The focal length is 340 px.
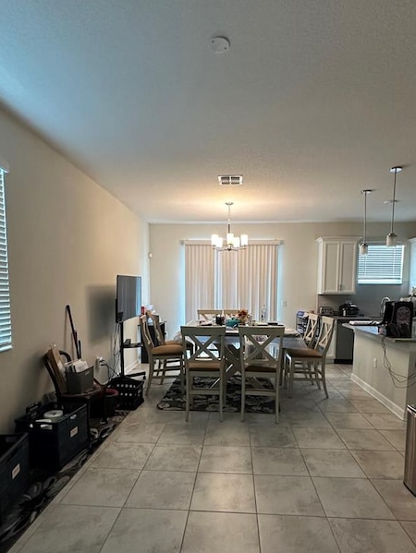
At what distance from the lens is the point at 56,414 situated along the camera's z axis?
2.69 metres

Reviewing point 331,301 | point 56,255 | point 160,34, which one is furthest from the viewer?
point 331,301

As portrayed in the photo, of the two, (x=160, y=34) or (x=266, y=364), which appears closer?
(x=160, y=34)

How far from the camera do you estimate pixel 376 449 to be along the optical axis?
8.81 ft

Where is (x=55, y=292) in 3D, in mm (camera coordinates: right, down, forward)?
(-1486, 177, 3332)

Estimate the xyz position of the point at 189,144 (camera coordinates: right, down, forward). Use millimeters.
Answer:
(-164, -1145, 3185)

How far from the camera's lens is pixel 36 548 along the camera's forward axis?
5.34 ft

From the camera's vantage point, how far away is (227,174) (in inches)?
154

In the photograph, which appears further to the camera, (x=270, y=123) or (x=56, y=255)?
(x=56, y=255)

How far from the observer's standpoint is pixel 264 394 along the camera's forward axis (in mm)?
3299

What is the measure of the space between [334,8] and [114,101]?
4.82ft

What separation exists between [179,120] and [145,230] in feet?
13.5

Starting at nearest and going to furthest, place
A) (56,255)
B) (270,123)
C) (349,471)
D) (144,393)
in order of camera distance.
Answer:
1. (349,471)
2. (270,123)
3. (56,255)
4. (144,393)

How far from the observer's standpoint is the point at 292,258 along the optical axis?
6722mm

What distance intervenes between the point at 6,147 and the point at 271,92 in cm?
200

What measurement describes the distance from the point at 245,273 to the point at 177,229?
1.66 metres

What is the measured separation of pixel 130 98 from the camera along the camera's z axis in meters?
2.48

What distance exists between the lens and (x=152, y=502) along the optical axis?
1.99m

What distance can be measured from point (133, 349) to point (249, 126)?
4157 millimetres

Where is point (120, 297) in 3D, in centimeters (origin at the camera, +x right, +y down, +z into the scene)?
(-116, 31, 450)

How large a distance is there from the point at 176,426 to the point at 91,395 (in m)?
0.87

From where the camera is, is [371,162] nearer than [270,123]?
No

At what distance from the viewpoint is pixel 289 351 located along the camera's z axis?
4213mm
